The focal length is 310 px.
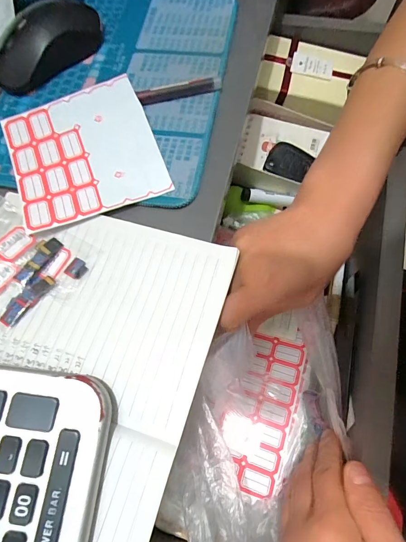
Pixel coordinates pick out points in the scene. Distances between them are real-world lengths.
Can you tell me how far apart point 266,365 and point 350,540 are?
15.1 centimetres

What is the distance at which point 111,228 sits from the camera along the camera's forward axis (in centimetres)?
24.1

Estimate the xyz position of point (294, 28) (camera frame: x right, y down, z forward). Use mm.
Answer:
(111, -294, 398)

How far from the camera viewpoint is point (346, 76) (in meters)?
0.392

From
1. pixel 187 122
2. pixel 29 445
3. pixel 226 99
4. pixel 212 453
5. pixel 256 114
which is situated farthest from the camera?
pixel 226 99

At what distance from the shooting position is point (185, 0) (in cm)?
33.7

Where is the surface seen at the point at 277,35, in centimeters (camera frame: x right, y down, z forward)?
(9.3, -29.3, 40.8)

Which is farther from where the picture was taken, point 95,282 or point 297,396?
point 297,396

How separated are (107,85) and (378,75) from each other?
218 millimetres

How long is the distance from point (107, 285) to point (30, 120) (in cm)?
17.0

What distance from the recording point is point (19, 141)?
0.884 feet

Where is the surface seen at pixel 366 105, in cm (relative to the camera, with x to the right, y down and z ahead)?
(12.5, -12.5, 24.7)

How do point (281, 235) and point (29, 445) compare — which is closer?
point (29, 445)

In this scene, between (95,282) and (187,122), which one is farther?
(187,122)

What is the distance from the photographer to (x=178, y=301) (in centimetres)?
22.0

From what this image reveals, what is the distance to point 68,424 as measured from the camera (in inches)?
6.86

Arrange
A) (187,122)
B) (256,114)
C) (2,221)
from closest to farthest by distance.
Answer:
(2,221) → (187,122) → (256,114)

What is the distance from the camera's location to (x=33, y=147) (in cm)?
26.9

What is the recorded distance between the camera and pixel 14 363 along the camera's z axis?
20.3cm

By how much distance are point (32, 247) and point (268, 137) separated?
299 mm

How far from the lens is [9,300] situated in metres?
0.219

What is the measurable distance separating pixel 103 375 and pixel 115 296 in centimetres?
5.4

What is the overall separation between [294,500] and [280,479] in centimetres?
4.9
